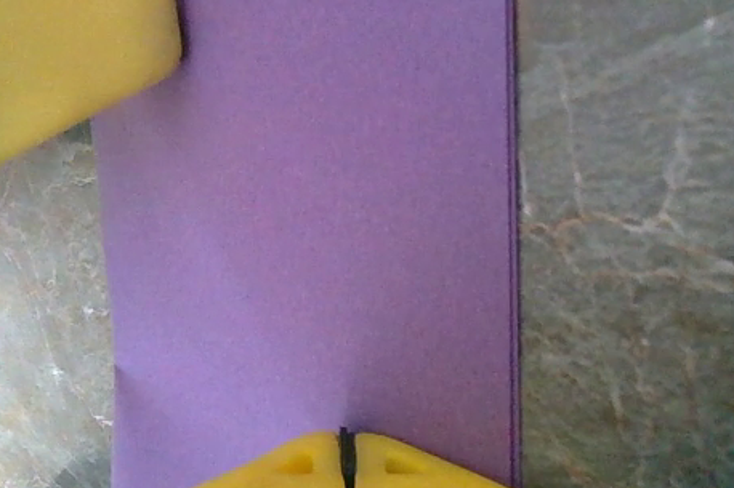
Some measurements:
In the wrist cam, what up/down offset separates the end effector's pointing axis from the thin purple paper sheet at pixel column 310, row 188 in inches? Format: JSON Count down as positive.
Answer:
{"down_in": -1.6}
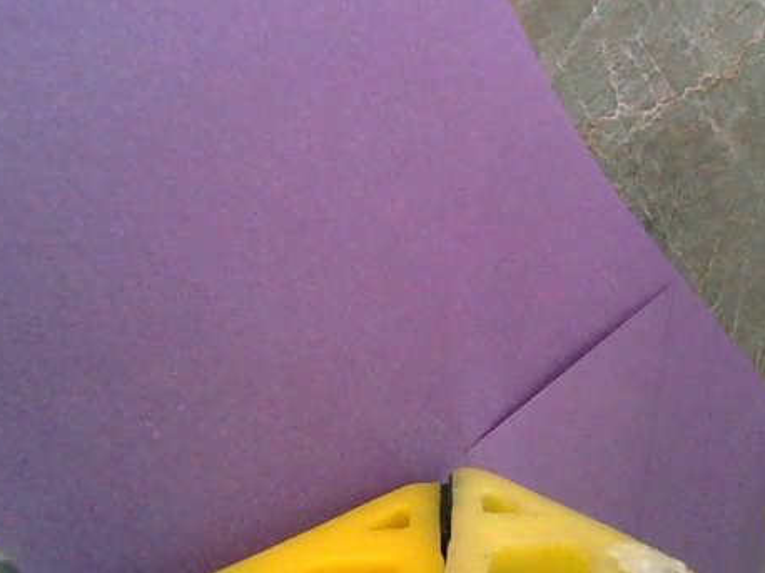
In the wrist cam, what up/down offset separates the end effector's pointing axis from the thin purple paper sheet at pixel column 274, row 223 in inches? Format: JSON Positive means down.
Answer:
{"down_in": -1.6}
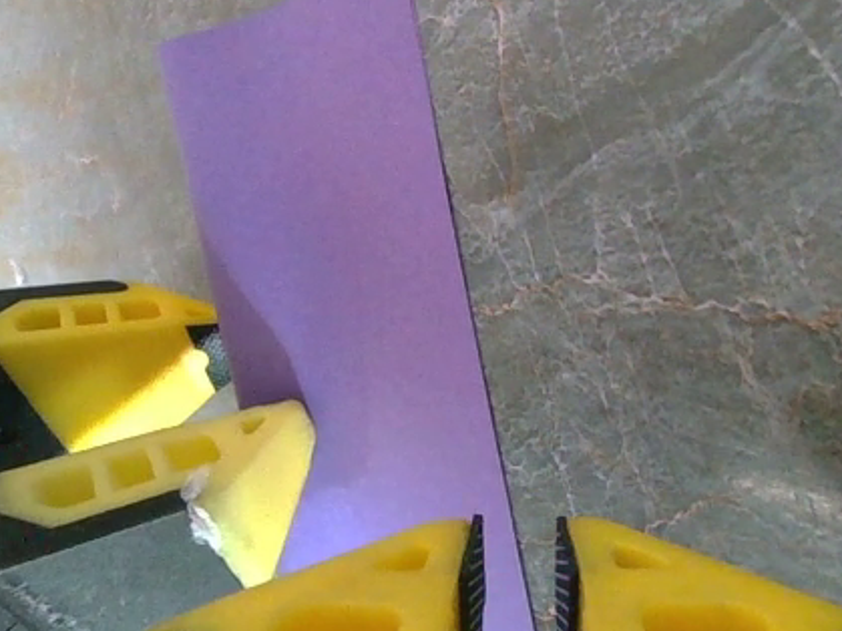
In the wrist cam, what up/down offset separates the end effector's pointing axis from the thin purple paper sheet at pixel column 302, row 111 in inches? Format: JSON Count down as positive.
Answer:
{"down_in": -1.1}
